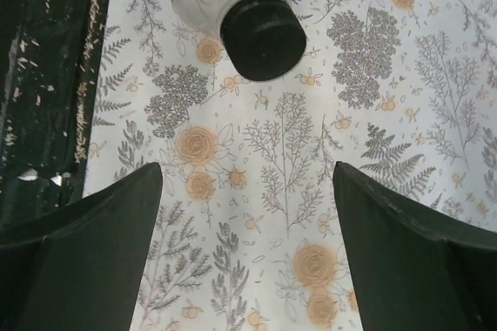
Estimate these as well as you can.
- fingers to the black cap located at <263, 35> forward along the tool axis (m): 0.02
